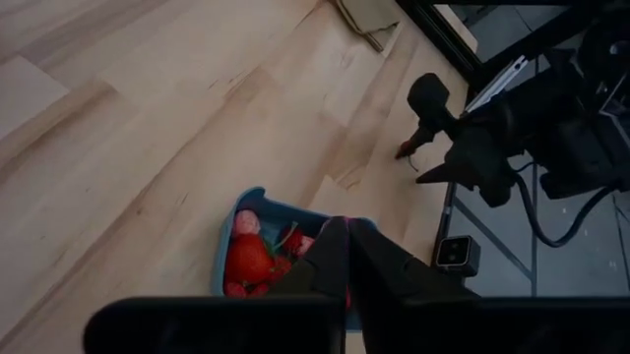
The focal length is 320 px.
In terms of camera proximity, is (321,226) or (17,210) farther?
(321,226)

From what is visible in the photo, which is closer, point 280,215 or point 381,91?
point 280,215

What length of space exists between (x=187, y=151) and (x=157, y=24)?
141 mm

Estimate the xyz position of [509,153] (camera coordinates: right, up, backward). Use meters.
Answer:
(0.218, 0.030, -0.358)

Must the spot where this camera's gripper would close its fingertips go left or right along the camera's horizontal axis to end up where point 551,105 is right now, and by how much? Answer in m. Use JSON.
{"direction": "right", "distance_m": 0.226}

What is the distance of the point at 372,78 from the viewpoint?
498 mm

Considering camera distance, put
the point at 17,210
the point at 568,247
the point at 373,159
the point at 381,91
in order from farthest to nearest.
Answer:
the point at 568,247, the point at 381,91, the point at 373,159, the point at 17,210

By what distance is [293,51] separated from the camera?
0.419 meters

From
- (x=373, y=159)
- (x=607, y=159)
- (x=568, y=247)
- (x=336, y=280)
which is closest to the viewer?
(x=336, y=280)

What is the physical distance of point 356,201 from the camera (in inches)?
15.57

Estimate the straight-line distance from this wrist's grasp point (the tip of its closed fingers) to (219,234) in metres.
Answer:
0.207

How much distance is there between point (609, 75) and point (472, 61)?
460 mm

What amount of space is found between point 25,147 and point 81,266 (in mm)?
97

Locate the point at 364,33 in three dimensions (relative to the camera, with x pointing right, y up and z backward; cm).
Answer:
(7.7, 23.7, -51.3)

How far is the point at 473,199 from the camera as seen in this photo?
2.298 m

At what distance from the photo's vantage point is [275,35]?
1.343 feet

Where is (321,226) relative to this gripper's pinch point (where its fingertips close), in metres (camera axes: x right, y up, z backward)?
(-0.006, -0.028, -0.215)

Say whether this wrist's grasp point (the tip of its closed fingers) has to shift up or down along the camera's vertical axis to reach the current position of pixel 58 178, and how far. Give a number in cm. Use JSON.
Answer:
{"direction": "up", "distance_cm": 2.0}

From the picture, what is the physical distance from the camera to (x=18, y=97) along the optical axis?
238 millimetres

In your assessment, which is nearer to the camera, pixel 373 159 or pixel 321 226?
pixel 321 226

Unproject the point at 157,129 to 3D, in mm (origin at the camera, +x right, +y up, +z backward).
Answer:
(-145, 46, -288)

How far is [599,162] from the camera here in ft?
0.952

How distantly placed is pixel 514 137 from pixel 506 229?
2.452 metres

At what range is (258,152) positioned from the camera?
33.9 centimetres

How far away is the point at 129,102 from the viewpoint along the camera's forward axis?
282 millimetres

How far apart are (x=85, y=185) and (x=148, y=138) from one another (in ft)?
0.207

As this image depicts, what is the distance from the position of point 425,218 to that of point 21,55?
0.470 metres
